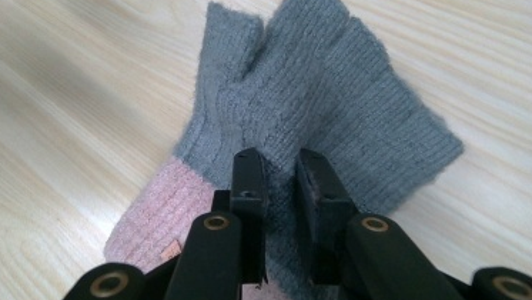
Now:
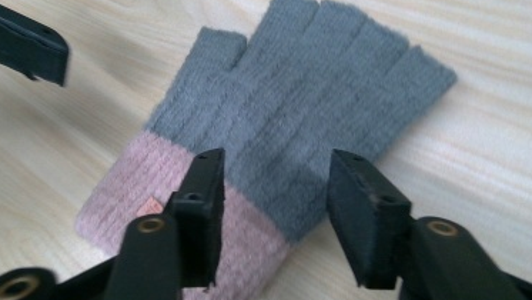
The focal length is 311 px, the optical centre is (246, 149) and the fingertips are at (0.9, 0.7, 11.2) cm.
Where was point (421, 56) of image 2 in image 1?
[430, 119]
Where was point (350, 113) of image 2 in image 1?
[353, 166]
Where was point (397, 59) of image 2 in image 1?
[406, 117]
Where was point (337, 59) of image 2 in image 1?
[352, 105]
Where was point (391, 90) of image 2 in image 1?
[399, 148]
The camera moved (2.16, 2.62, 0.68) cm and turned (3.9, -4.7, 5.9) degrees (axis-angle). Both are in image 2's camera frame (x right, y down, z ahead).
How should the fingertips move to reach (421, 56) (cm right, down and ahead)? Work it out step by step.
Same point in image 1: (430, 119)
Lens distortion: small
Corrected for the turn = (430, 119) rotated by (-3.9, 4.7, -5.9) degrees = (462, 118)
Shift in y = 118 - 56 = 62 px
Pixels from centre = 118 - 149 = -31 px
Depth = (focal length · move down - pixels from centre · move ahead) / shift = (311 · 2.62 - (-31) · 0.68) / 62 = (814.82 - (-21.08)) / 62 = 835.9 / 62 = 13.5 cm
Right of the camera = (x - centre x) · depth / focal length = (421 - 246) · 13.5 / 311 = 7.6 cm
Down from the camera = (y - centre y) · depth / focal length = (56 - 149) · 13.5 / 311 = -4.0 cm
Offset = (right, down, depth) - fingertips = (7.6, -4.0, 13.5) - (0.9, 0.7, 11.2) = (6.7, -4.7, 2.3) cm
If I closed now, would that point be between the fingertips? no
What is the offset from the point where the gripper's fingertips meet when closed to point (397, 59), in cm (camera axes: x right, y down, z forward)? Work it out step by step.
Same point in image 1: (406, 117)
Lens distortion: small
Corrected for the turn = (406, 117) rotated by (-3.9, 4.7, -5.9) degrees = (435, 119)
Shift in y = 119 - 59 = 60 px
Pixels from centre = 119 - 149 = -30 px
Depth = (focal length · move down - pixels from centre · move ahead) / shift = (311 · 2.62 - (-30) · 0.68) / 60 = (814.82 - (-20.4)) / 60 = 835.22 / 60 = 13.9 cm
Right of the camera = (x - centre x) · depth / focal length = (397 - 246) · 13.9 / 311 = 6.7 cm
Down from the camera = (y - centre y) · depth / focal length = (59 - 149) · 13.9 / 311 = -4.0 cm
Offset = (right, down, depth) - fingertips = (6.7, -4.0, 13.9) - (0.9, 0.7, 11.2) = (5.8, -4.7, 2.7) cm
If I closed now, would that point be between the fingertips? no
